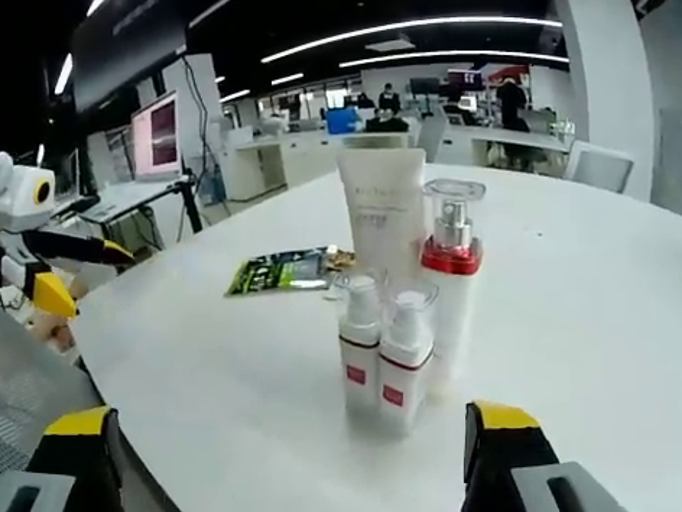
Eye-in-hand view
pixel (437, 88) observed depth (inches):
191
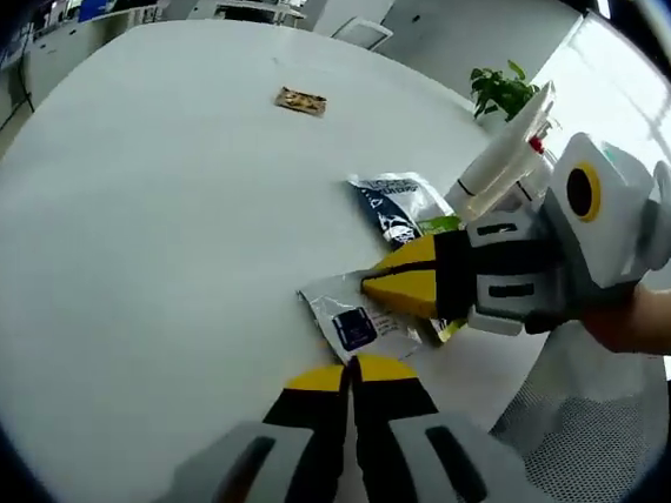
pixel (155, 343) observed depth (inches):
4
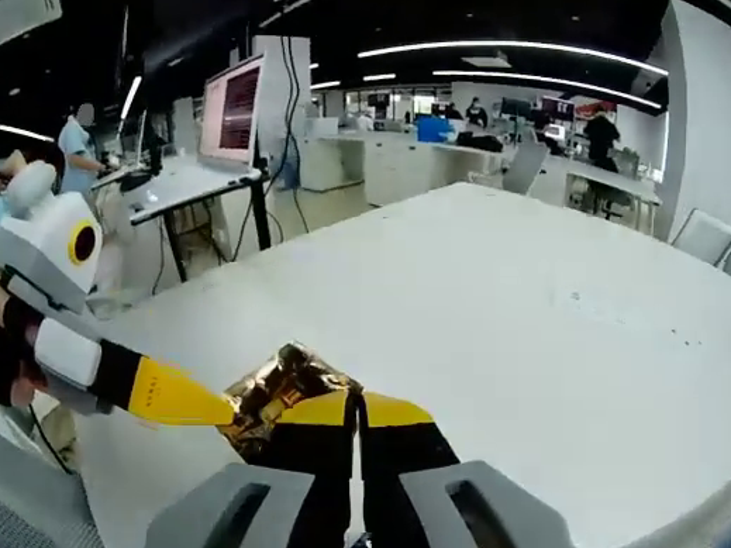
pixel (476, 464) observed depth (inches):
2
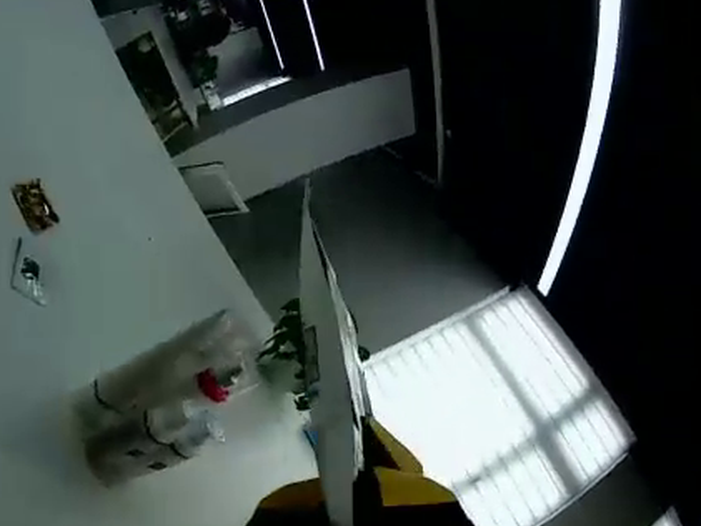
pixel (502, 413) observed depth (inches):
88
